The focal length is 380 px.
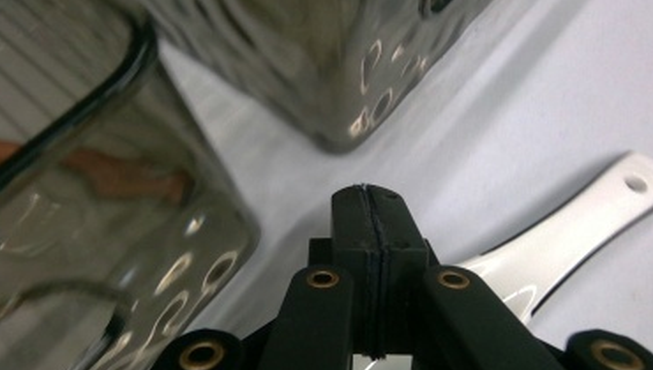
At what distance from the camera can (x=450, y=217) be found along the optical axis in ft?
0.386

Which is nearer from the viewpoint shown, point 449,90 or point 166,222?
point 166,222

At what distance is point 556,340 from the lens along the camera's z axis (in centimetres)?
10.1

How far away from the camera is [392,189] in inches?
4.84

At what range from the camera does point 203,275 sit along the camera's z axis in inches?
3.86

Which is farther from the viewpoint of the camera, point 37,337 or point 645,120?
point 645,120

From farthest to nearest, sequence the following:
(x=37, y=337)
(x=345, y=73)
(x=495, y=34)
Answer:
(x=495, y=34) → (x=345, y=73) → (x=37, y=337)

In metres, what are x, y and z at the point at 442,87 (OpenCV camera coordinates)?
(0.042, -0.035, 0.138)

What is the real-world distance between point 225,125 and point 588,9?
147 mm

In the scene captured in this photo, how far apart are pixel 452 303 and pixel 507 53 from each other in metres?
0.116

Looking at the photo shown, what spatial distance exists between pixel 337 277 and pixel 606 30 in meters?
0.148

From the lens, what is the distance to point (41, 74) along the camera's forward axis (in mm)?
150

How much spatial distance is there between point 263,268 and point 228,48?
68mm

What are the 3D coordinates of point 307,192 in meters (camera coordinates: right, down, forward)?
(-0.006, 0.003, 0.124)

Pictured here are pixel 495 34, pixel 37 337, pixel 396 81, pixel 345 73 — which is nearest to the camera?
pixel 37 337

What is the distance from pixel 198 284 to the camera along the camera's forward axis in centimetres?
9.8

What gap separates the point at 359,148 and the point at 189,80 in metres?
0.071

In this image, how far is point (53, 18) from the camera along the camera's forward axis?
0.163 m

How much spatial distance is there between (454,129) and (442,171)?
17 mm

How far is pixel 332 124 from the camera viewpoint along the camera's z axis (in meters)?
0.115

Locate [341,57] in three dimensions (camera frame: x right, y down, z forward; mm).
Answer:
(4, -30, 90)

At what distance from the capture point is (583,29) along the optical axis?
0.145 m

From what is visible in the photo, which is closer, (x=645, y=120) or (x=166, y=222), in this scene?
(x=166, y=222)
